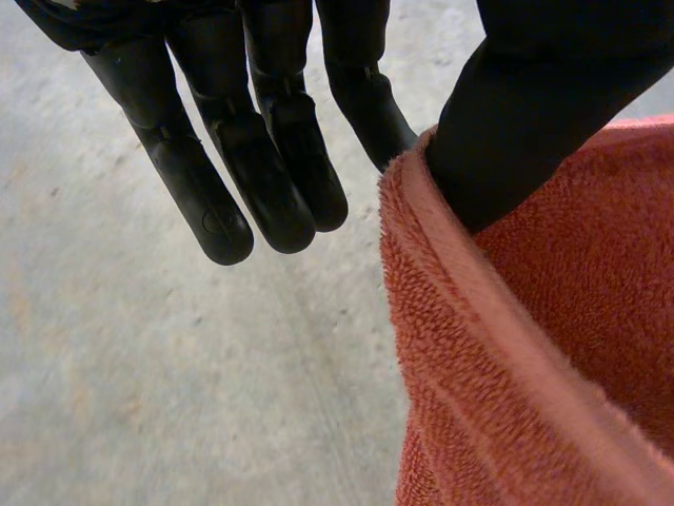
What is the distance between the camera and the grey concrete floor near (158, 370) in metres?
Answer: Its depth is about 0.570 m.
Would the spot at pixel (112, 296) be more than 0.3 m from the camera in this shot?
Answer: Yes.
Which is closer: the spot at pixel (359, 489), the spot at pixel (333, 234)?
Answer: The closer one is the spot at pixel (359, 489).
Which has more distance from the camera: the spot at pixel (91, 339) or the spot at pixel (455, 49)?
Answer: The spot at pixel (455, 49) is further.
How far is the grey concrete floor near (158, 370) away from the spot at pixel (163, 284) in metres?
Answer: It comes to 0.123 m.
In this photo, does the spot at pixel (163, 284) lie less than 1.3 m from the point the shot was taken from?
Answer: Yes.
